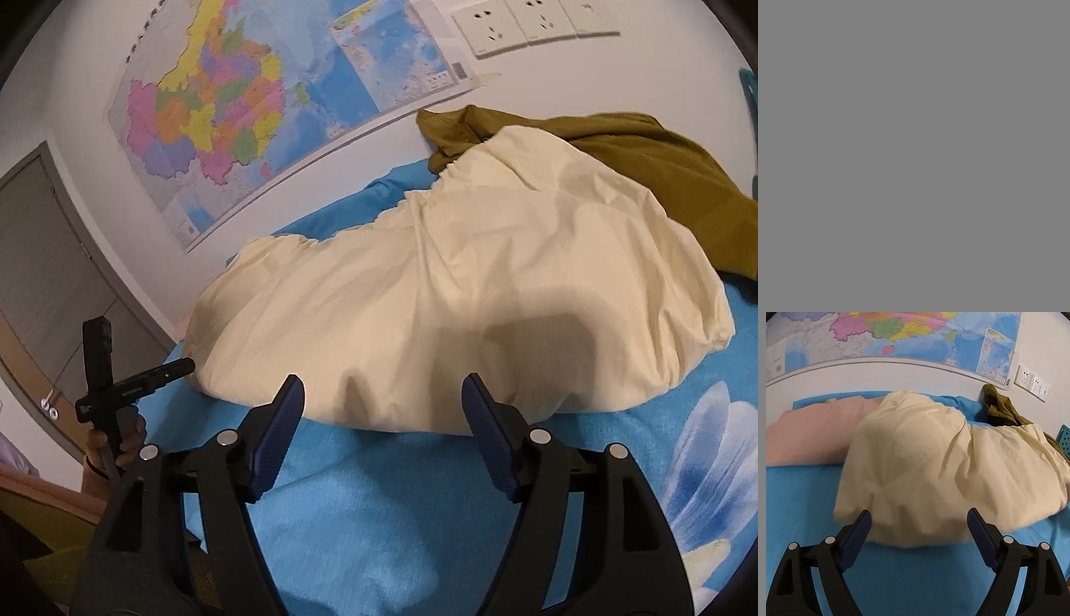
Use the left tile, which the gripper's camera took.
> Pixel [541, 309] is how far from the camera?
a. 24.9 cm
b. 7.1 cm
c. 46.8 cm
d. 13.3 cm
d
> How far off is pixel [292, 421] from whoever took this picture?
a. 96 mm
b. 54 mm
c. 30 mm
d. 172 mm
a
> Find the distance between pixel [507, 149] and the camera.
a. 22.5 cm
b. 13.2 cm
a
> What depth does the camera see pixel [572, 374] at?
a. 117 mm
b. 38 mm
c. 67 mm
a
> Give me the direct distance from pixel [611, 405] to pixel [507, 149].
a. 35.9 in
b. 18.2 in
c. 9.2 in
c
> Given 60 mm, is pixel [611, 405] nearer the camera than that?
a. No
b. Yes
a
